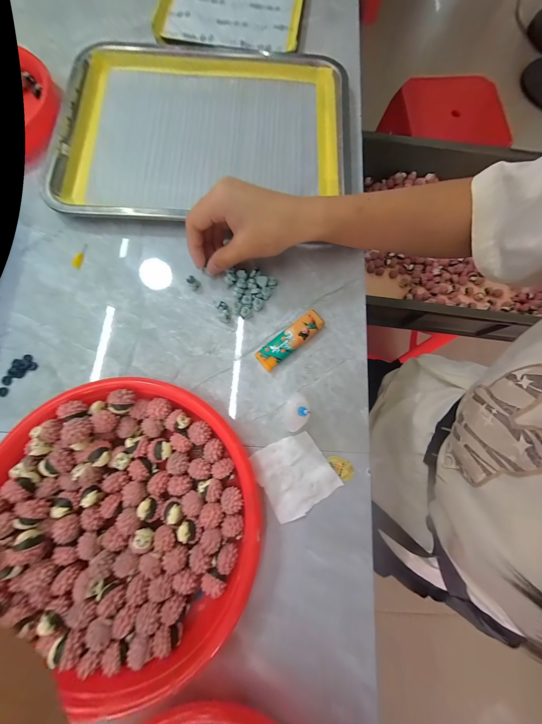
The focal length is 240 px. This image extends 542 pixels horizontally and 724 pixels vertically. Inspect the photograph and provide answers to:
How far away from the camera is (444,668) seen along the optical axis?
0.751 ft

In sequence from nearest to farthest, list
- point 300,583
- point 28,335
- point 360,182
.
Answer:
point 300,583 < point 28,335 < point 360,182

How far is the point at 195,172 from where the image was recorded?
0.996ft

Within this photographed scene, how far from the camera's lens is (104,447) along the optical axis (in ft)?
0.678

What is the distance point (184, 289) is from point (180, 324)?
41 millimetres

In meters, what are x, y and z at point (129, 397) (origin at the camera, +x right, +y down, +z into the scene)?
(-0.125, 0.031, 0.212)

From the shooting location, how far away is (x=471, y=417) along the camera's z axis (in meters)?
0.228

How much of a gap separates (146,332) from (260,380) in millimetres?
132

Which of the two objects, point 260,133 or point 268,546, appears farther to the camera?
point 260,133

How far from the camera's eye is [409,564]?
329mm

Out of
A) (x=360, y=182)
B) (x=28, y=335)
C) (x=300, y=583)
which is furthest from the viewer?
(x=360, y=182)

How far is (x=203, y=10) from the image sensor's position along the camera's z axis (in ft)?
1.147

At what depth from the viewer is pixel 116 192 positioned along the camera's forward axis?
0.955 ft

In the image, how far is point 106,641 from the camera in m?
0.185

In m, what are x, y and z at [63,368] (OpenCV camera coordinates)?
(-0.212, 0.006, 0.246)

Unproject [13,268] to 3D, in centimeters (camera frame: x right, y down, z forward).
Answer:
(-28.8, -10.4, 26.8)

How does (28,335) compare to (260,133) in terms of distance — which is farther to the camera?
(260,133)

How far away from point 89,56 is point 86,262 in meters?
0.288

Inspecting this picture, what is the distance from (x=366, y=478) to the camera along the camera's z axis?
0.229 metres

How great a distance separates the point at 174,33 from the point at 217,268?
1.248ft

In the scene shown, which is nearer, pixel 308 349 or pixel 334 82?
pixel 308 349

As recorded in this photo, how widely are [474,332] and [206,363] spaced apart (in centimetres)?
63.9

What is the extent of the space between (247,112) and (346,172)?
15.6cm
